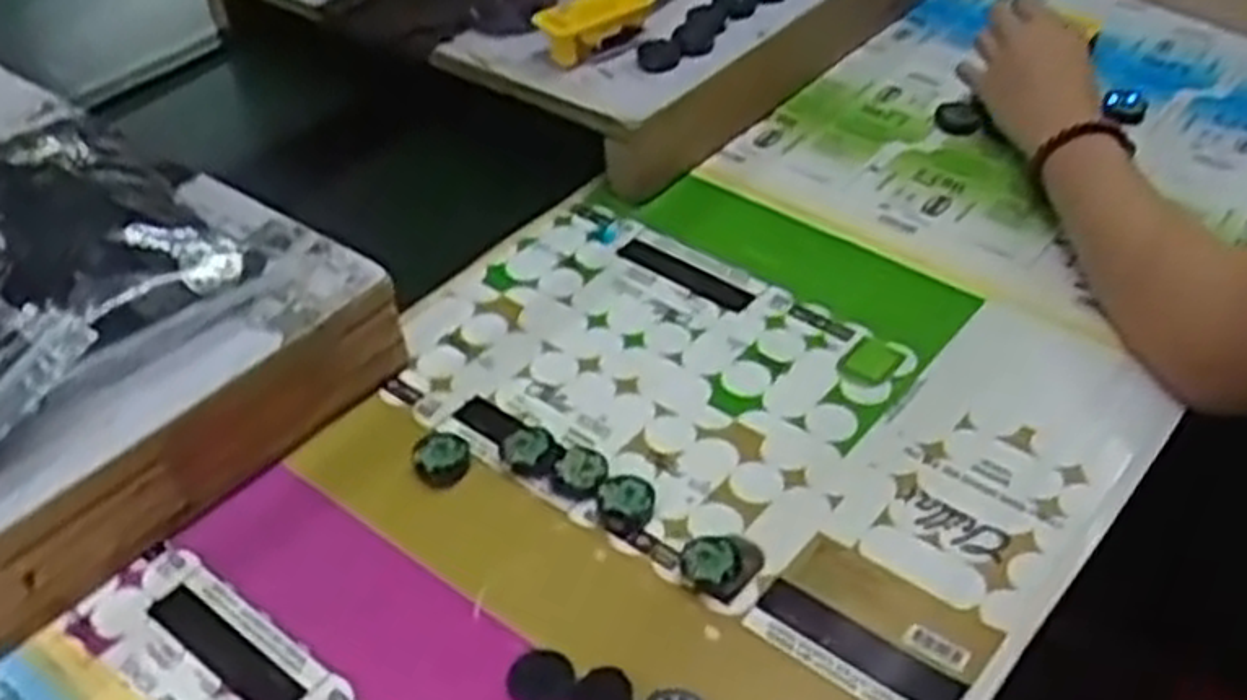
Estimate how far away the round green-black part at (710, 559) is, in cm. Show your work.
Edge pixels: (679, 561), (739, 561)
Physical span ≈ 2.8 cm
Span in pixels = 739 − 679 = 60 px
Focal length ≈ 1190 px
Depth = focal length × physical span ÷ span in pixels = 1190 × 2.8 ÷ 60 = 55.5 cm
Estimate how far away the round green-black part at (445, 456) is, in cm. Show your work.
Edge pixels: (411, 459), (471, 459)
Physical span ≈ 3.2 cm
Span in pixels = 471 − 411 = 60 px
Depth = focal length × physical span ÷ span in pixels = 1190 × 3.2 ÷ 60 = 63.5 cm
